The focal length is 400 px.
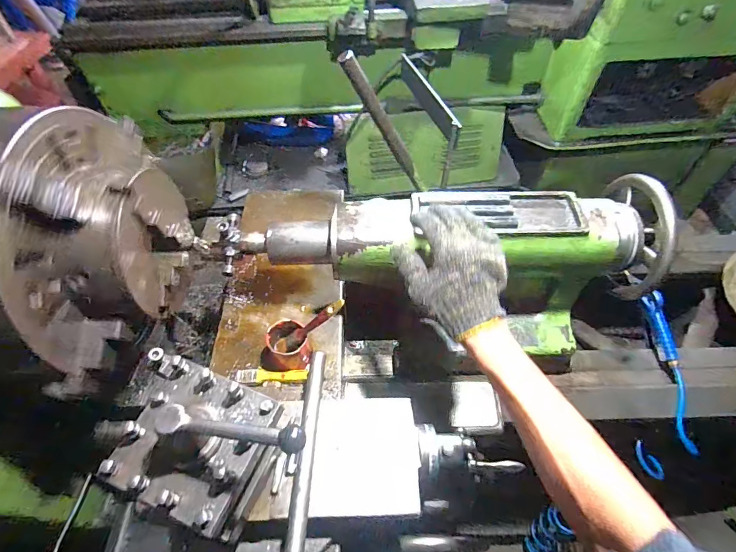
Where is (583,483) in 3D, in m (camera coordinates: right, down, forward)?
(0.185, 0.178, 0.341)

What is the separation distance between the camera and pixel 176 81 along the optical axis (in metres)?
1.48

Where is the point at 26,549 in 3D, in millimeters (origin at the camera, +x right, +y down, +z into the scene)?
(-1007, 807, 1171)

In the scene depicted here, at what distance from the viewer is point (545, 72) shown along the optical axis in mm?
1455

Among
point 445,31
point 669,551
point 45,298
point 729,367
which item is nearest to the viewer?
point 669,551

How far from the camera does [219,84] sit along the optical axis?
5.106 ft

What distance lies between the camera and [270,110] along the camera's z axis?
166.8cm

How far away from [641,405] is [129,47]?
5.935 ft

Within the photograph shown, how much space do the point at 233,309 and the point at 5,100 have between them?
495 millimetres

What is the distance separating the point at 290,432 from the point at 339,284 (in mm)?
416

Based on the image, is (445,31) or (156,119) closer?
(445,31)

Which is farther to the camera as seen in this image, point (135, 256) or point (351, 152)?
point (351, 152)

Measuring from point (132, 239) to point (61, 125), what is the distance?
0.17m

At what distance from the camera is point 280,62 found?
5.166ft

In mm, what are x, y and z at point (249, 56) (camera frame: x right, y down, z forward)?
(-457, -848, 1536)

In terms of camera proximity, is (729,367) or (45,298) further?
(729,367)

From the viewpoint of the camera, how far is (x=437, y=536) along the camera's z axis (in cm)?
62.3

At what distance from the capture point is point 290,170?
179.5 centimetres

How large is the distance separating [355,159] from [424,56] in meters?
0.47

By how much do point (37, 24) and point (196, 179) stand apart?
824 millimetres

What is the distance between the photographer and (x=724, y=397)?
0.80m

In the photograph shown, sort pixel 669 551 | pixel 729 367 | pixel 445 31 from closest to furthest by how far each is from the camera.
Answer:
1. pixel 669 551
2. pixel 729 367
3. pixel 445 31

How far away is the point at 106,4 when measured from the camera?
4.487 feet
